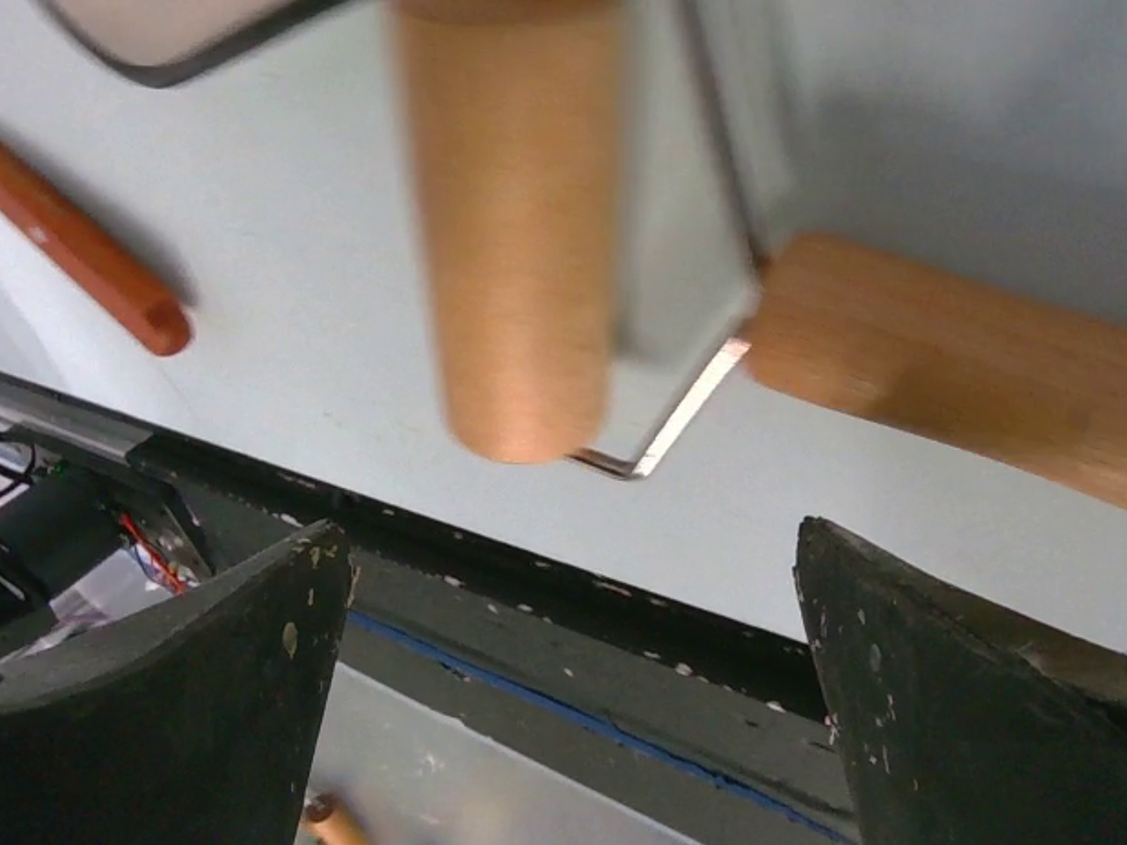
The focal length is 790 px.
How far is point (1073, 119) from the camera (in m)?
0.113
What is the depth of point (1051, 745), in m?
0.069
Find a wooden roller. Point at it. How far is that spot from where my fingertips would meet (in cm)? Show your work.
Where the fingertips would meet: at (571, 531), depth ≈ 14.9 cm
Wooden roller: at (512, 62), depth ≈ 12.0 cm
Ahead = object depth - fingertip depth = 12.0 - 14.9 = -2.9 cm
Right of the fingertips ≈ -0.9 cm
Down from the fingertips ≈ -7.5 cm
Distance = sqrt(ahead^2 + right^2 + down^2) = sqrt((-2.9)^2 + (-0.9)^2 + (-7.5)^2) = 8.1 cm
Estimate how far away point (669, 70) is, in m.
0.142
